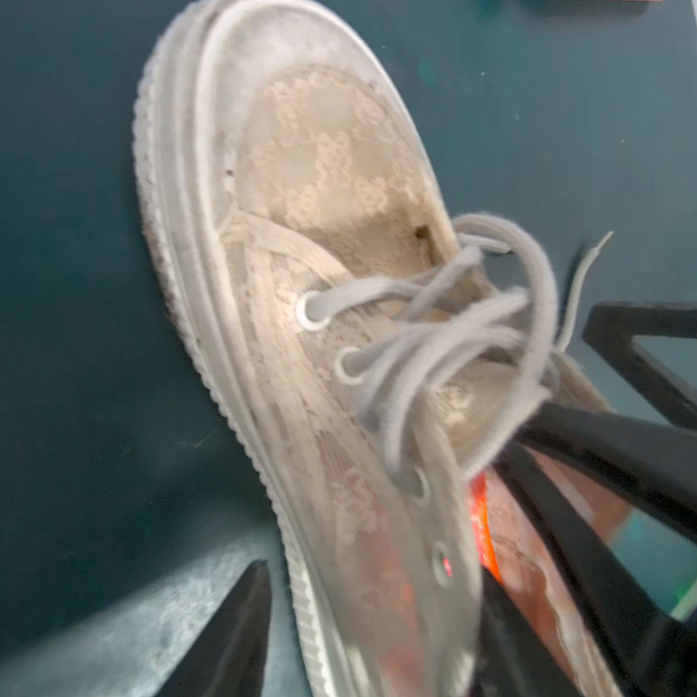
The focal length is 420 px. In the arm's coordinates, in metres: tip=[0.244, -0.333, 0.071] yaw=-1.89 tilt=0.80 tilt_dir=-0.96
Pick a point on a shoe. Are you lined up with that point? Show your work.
Shoe: pixel (375, 367)
Spot straight below the gripper: (332, 570)
Error right in the picture ≈ 0.002 m
Error up in the picture ≈ 0.049 m
Picture right, in the arm's axes = (cos(yaw), sin(yaw)) = (cos(-1.89), sin(-1.89)) = (-0.314, -0.949)
Picture up, in the arm's axes = (-sin(yaw), cos(yaw)) = (0.949, -0.314)
Move = error right × picture right + error up × picture up = 0.002 × (-0.314, -0.949) + 0.049 × (0.949, -0.314) = (0.046, -0.017) m
New position = tip + move = (0.244, -0.333) + (0.046, -0.017) = (0.290, -0.350) m
Distance to move = √(0.046² + (-0.017)²) = 0.049 m
Lined up (within 0.02 m)? 0.049 ≥ 0.02, so no
